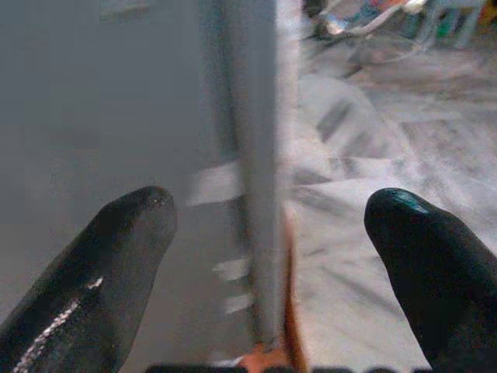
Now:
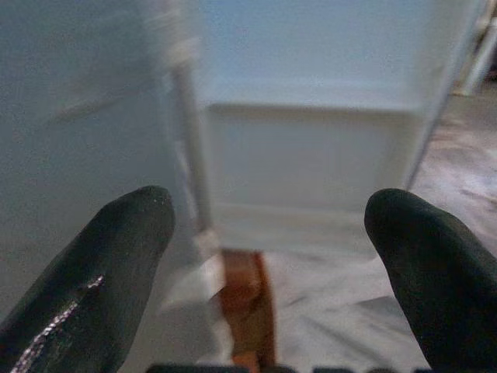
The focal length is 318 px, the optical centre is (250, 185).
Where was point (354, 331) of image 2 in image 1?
[369, 282]
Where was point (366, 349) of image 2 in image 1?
[379, 299]
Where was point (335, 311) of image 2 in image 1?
[351, 263]
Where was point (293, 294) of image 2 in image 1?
[313, 246]
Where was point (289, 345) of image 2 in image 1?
[305, 290]
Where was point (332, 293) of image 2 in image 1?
[351, 247]
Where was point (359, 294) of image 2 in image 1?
hidden
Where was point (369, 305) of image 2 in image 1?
hidden
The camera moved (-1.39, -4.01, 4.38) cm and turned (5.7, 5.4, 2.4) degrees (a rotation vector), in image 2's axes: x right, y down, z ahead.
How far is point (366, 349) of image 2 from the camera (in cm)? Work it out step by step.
Match in image 1: (379, 299)
Lens distortion: small
Corrected for the turn = (379, 299) rotated by (-5.7, -5.4, -2.4) degrees = (355, 326)
Disparity in y = 326 - 349 = -23 px
Pixels from centre = 326 - 185 = 141 px
Depth = (focal length × move down - pixels from centre × move ahead) / disparity = (318 × (-4.01) - 141 × 4.38) / (-23) = (-1275.18 - 617.58) / (-23) = -1892.76 / (-23) = 82.3 cm
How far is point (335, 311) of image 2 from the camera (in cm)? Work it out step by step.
Match in image 1: (351, 263)
Lens distortion: small
Corrected for the turn = (351, 263) rotated by (-5.7, -5.4, -2.4) degrees = (325, 291)
Disparity in y = 291 - 311 = -20 px
Pixels from centre = 291 - 185 = 106 px
Depth = (focal length × move down - pixels from centre × move ahead) / disparity = (318 × (-4.01) - 106 × 4.38) / (-20) = (-1275.18 - 464.28) / (-20) = -1739.46 / (-20) = 87.0 cm
